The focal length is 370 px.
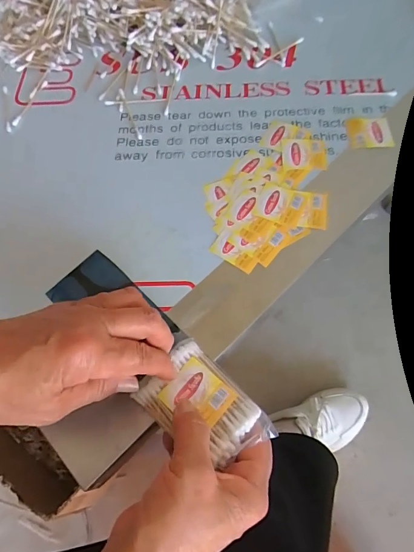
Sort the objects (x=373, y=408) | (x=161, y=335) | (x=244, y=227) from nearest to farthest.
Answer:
(x=161, y=335) → (x=244, y=227) → (x=373, y=408)

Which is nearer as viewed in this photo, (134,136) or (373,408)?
(134,136)

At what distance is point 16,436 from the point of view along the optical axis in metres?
0.68

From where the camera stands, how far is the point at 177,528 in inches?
7.48

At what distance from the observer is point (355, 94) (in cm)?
40.2

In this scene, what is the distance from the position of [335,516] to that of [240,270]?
54.5 cm

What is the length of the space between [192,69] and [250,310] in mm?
299

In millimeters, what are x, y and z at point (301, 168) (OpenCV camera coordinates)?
(92, -105, 362)

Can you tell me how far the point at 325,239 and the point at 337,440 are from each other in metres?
0.46

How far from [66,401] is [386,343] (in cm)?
65.3

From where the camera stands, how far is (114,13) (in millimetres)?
416

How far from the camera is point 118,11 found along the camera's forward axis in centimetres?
41.3

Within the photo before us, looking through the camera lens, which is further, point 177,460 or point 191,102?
point 191,102

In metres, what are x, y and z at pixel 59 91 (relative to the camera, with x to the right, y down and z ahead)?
(-0.171, -0.213, 0.425)

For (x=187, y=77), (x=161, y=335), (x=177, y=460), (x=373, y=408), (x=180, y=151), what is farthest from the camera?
(x=373, y=408)

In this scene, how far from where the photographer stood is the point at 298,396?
74.0 centimetres

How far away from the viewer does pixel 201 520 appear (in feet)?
0.65

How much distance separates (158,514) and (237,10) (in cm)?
51.8

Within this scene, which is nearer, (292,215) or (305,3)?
(292,215)

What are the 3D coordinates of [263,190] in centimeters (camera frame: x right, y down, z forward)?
(5.4, -8.1, 35.2)

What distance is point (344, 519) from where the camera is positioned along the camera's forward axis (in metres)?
0.62

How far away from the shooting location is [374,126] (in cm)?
37.9

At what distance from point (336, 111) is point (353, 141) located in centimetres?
4.5
